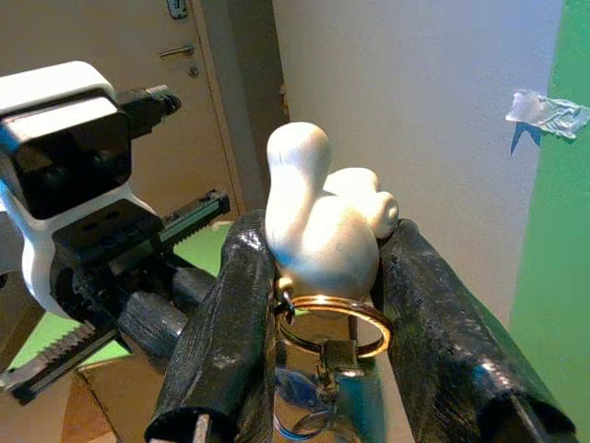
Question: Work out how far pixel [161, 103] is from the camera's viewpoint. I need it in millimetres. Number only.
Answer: 167

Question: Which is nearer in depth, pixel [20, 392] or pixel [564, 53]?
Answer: pixel [20, 392]

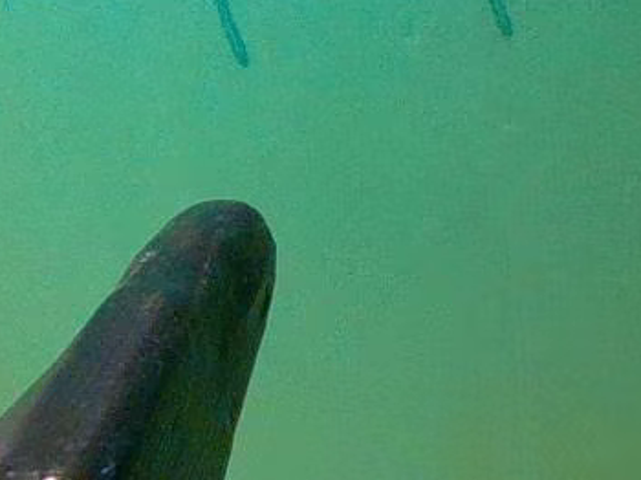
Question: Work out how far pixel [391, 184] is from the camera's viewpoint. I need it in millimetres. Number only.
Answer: 281

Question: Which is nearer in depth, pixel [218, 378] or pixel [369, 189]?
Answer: pixel [218, 378]

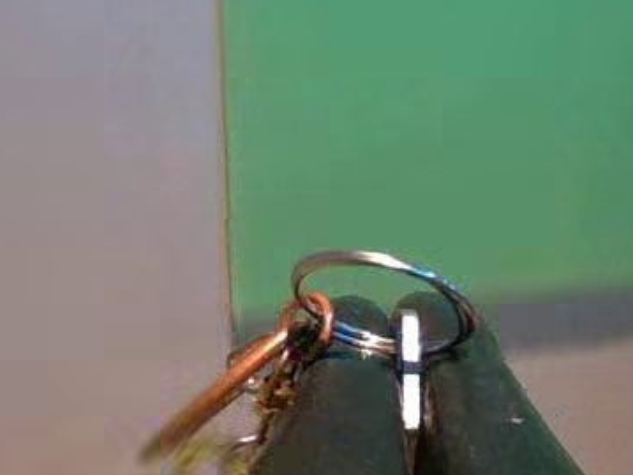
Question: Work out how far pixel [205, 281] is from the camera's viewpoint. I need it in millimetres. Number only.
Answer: 363

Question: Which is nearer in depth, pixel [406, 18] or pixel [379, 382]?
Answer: pixel [379, 382]

